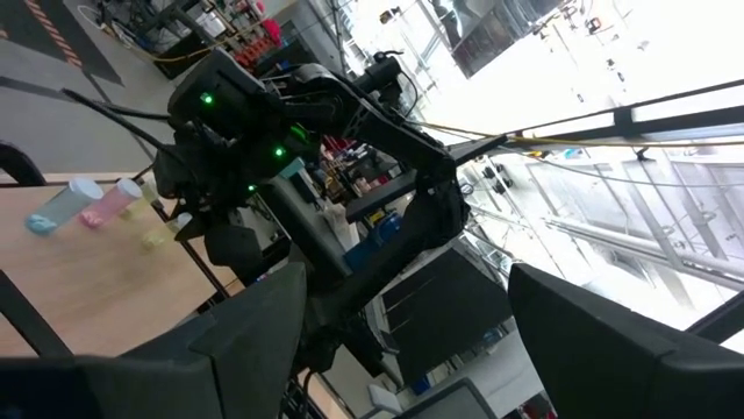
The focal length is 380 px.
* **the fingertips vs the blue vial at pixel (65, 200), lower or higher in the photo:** lower
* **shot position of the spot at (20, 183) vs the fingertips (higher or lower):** higher
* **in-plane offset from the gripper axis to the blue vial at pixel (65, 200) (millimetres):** left: 292; down: 49
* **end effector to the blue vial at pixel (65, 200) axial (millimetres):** 223
